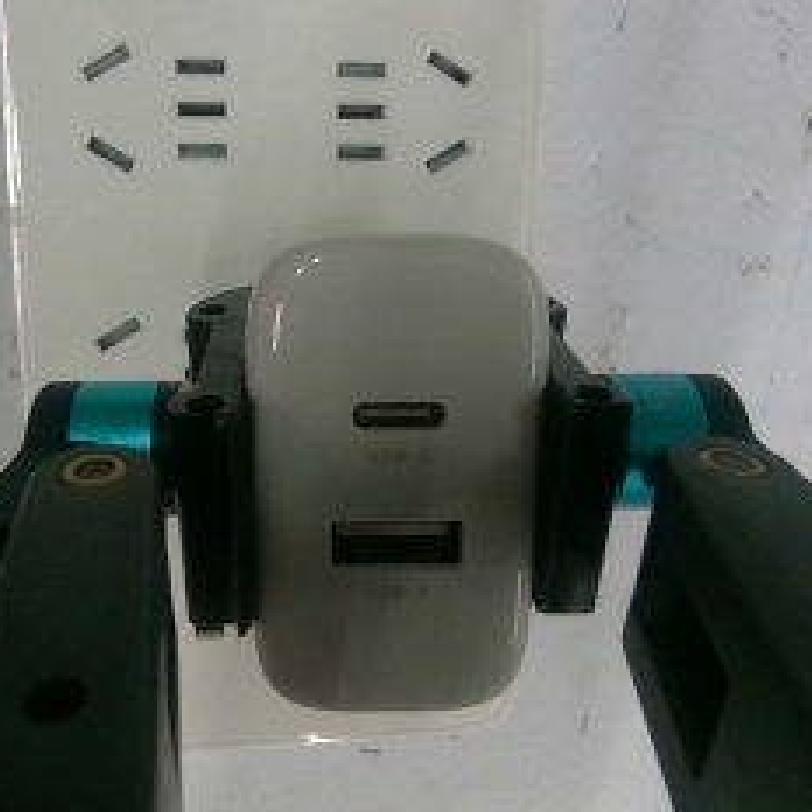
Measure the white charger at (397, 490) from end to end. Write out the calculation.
Physical size ≈ 5.7 cm
Edges: (397, 239), (397, 708)
Apparent size = 708 - 239 = 469 px
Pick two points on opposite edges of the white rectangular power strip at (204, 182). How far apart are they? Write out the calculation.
Physical size ≈ 8.3 cm
Edges: (19, 182), (533, 182)
Apparent size = 533 - 19 = 514 px
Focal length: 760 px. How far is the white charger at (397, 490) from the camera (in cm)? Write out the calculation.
Depth = focal length × physical size / apparent size = 760 × 5.7 / 469 = 9.2 cm
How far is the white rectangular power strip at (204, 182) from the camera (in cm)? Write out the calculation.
Depth = focal length × physical size / apparent size = 760 × 8.3 / 514 = 12.3 cm
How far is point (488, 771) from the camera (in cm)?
18.0
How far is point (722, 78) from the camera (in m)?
0.156
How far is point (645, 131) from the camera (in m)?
0.156
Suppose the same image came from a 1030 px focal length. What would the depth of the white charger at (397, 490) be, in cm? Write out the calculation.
Depth = focal length × physical size / apparent size = 1030 × 5.7 / 469 = 12.5 cm
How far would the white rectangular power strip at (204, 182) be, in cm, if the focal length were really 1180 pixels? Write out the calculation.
Depth = focal length × physical size / apparent size = 1180 × 8.3 / 514 = 19.1 cm
